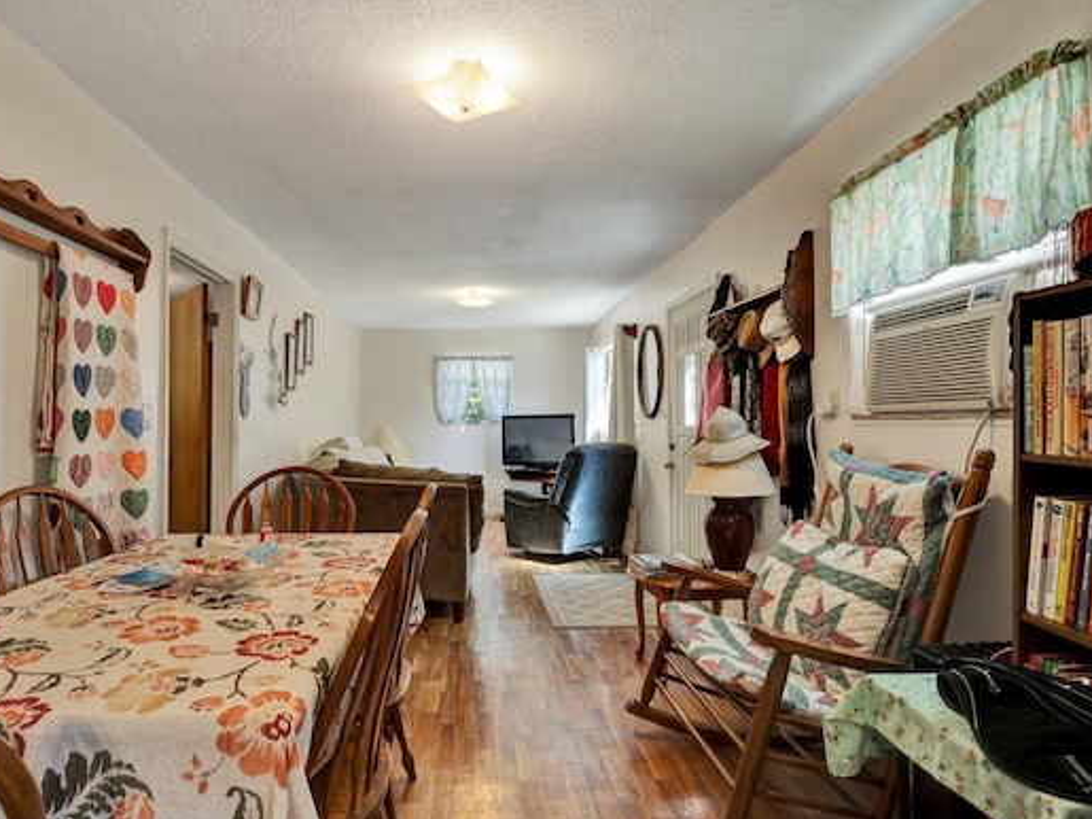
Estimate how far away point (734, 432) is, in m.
2.645
